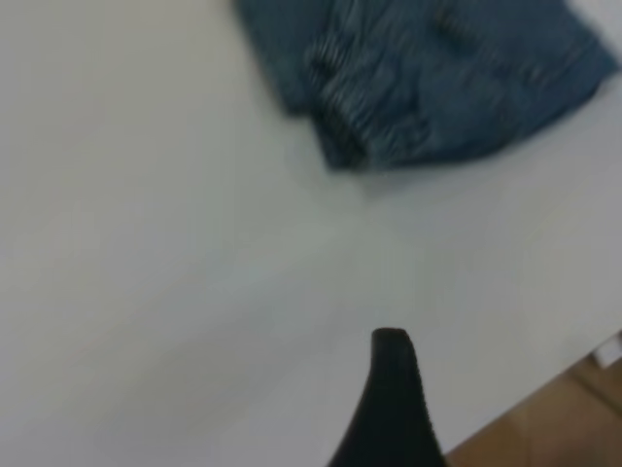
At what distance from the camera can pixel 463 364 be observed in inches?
16.80

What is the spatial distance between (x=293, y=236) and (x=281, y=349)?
0.093 metres

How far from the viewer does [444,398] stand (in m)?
0.415

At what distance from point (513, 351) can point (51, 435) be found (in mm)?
325

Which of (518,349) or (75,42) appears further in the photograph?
(75,42)

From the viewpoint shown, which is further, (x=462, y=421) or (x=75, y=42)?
(x=75, y=42)

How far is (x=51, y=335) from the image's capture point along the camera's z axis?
1.436 ft

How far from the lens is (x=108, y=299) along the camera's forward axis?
0.450 metres

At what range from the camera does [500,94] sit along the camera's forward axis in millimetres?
479

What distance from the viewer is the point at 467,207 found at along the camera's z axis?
1.591ft

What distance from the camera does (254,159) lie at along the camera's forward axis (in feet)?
1.666

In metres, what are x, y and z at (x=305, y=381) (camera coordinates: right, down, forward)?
(-0.008, 0.099, 0.420)

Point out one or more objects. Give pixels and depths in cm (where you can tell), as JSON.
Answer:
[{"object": "wooden floor", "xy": [554, 417]}, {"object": "pants", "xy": [428, 67], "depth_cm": 48.8}]

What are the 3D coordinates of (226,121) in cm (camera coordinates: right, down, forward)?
(-8.0, -10.6, 52.6)

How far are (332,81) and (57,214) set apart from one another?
250 mm

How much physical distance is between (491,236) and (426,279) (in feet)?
0.215

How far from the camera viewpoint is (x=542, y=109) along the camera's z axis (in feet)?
1.605
